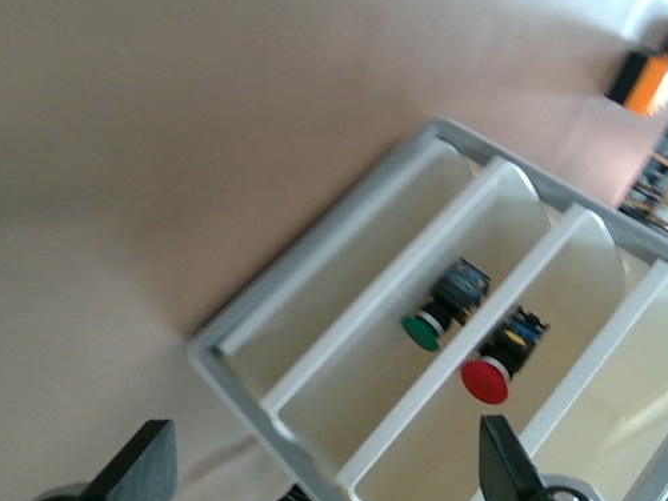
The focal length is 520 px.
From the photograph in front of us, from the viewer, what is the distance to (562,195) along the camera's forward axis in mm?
369

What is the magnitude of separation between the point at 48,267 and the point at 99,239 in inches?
1.07

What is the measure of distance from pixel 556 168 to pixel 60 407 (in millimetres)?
745

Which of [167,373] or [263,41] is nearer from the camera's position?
[263,41]

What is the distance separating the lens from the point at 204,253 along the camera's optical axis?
34.5cm

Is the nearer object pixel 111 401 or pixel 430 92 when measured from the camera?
pixel 111 401

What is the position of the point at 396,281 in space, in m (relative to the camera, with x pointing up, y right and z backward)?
(-0.021, 0.043, -0.351)

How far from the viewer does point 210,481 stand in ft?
1.891

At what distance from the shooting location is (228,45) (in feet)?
0.856

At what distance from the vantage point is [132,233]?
0.961 ft

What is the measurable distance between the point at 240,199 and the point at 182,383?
17.1 centimetres

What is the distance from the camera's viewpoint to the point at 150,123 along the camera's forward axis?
258 mm

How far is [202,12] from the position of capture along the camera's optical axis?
240 millimetres

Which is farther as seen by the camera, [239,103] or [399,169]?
[399,169]

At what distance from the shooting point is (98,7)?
0.209 metres

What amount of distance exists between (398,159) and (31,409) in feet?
0.997

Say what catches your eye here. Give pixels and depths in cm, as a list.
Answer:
- red button (499,359): 37.0 cm
- green button (442,307): 40.9 cm

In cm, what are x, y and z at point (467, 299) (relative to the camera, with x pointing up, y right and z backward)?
(-3.8, 10.4, -39.9)
